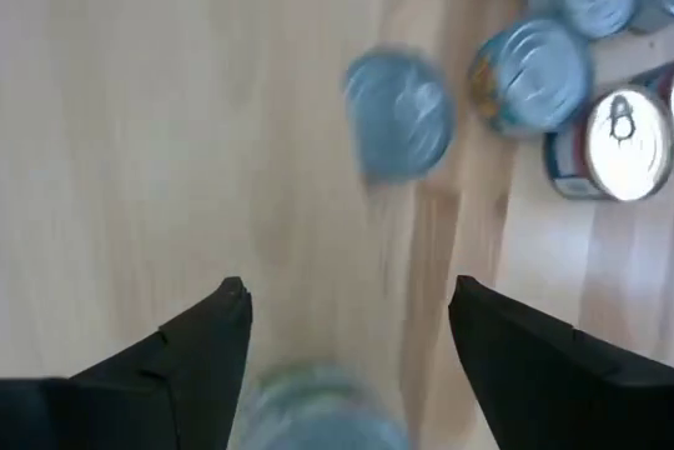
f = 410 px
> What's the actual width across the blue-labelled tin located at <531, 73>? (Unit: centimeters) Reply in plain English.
The blue-labelled tin located at <531, 73> has a width of 9.2 centimeters.
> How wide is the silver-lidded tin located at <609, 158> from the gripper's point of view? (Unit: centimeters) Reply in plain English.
Width-wise, the silver-lidded tin located at <609, 158> comes in at 9.5 centimeters.
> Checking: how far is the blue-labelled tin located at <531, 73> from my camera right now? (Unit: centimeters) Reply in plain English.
The camera is separated from the blue-labelled tin located at <531, 73> by 28.8 centimeters.
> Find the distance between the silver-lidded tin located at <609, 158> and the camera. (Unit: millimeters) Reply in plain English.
Along the camera's viewing axis, the silver-lidded tin located at <609, 158> is 297 millimeters out.
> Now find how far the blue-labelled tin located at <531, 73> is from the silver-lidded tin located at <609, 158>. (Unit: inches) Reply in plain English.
distance from the silver-lidded tin located at <609, 158> to the blue-labelled tin located at <531, 73> is roughly 3.4 inches
